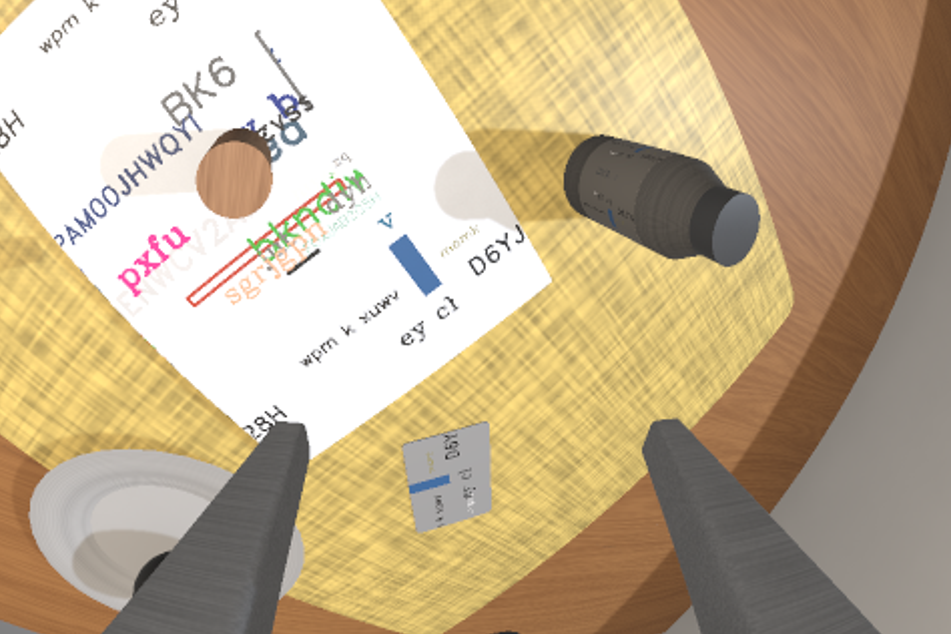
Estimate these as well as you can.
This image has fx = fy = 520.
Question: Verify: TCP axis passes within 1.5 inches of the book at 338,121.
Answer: no

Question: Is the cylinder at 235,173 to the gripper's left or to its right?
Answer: left

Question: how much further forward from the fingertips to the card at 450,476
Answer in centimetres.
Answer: approx. 14.1 centimetres

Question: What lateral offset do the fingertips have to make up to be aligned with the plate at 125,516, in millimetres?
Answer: left: 190 millimetres

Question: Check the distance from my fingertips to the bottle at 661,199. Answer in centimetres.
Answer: approx. 13.9 centimetres

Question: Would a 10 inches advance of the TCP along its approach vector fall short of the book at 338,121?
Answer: no

